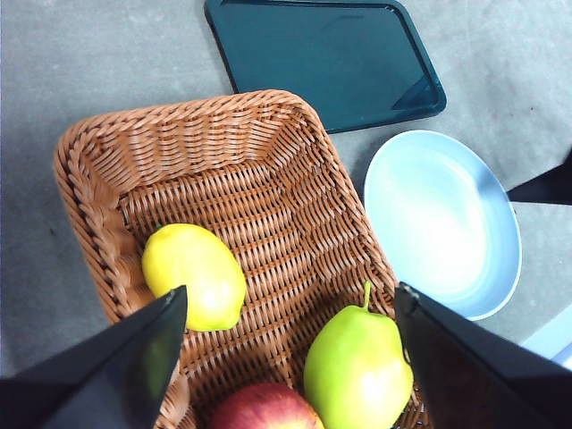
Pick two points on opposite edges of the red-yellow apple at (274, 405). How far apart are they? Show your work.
Real size ≈ 5.6 cm
Edges: (218, 405), (310, 405)
Apparent size = 310 - 218 = 92 px
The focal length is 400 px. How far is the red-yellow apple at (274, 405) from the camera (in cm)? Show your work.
Distance from the camera = focal length * real size / apparent size = 400 * 5.6 / 92 = 24.3 cm
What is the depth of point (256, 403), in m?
0.238
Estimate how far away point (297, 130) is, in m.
0.339
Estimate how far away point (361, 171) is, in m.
0.420
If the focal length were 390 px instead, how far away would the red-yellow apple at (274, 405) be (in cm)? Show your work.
Distance from the camera = focal length * real size / apparent size = 390 * 5.6 / 92 = 23.7 cm
